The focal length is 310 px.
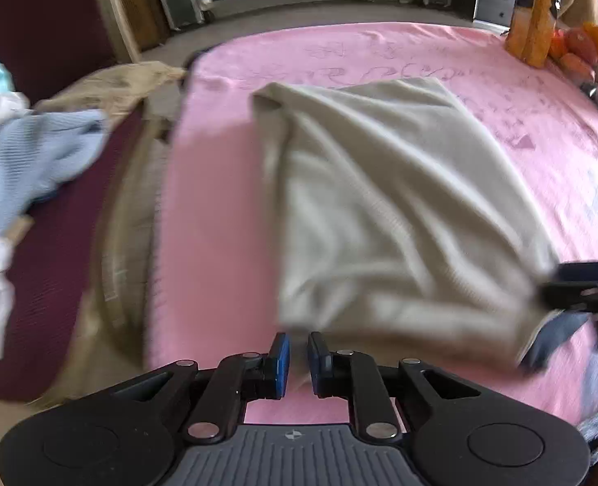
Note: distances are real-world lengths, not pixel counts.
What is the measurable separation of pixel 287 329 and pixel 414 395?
89 mm

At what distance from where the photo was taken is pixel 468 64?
0.356 m

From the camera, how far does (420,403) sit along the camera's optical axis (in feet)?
0.221

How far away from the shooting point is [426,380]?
0.075 metres

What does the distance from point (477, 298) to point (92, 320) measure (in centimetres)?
26.6

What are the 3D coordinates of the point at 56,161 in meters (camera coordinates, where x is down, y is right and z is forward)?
(-0.069, -0.188, 0.176)

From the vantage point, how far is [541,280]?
15.6cm

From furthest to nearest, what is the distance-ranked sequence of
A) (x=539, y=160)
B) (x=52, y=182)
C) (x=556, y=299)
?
(x=539, y=160) → (x=52, y=182) → (x=556, y=299)

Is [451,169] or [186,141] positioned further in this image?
[186,141]

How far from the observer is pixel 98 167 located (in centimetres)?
22.9

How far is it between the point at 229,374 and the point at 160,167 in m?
0.260

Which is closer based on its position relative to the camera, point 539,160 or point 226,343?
point 226,343

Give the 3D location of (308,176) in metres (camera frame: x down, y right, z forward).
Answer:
(-0.042, 0.006, 0.191)

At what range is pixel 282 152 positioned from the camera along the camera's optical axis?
0.681 feet

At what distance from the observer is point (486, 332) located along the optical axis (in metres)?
0.141

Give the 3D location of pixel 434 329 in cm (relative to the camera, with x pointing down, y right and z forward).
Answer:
(4.4, 7.2, 14.5)

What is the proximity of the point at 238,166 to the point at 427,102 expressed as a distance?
17.4 cm

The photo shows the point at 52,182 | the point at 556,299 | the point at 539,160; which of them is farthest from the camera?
the point at 539,160

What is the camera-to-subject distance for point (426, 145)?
0.682 ft

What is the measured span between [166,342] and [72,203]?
13.9cm

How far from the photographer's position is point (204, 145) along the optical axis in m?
0.284

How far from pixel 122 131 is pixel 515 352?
39.3cm

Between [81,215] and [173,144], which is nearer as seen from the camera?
[81,215]
